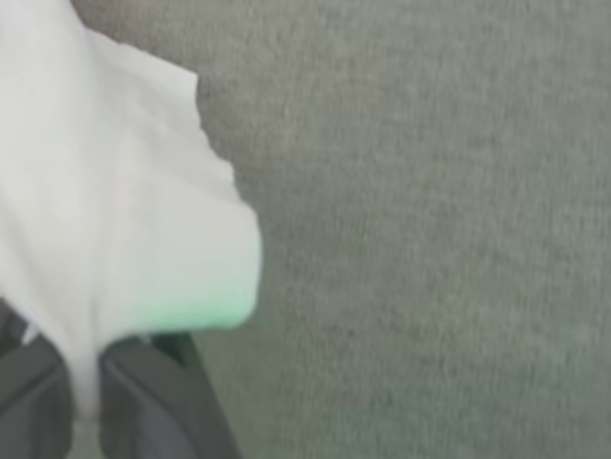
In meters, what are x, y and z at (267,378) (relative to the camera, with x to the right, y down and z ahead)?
(-0.009, 0.033, 0.186)

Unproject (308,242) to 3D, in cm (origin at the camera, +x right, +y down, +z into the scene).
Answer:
(0.0, 0.3, 19.2)

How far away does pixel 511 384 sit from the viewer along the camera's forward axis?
191mm

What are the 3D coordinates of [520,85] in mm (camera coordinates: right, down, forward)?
(50, -35, 205)

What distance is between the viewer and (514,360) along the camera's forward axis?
0.630 feet

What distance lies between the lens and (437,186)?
0.649ft

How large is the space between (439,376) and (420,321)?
12mm

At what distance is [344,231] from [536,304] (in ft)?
0.139

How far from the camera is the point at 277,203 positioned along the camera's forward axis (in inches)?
7.60

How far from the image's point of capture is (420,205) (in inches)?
7.73

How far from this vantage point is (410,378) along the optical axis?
18.9 cm

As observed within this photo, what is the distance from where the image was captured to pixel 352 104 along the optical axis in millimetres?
200

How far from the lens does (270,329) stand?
7.38 inches

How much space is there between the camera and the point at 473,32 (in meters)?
0.207
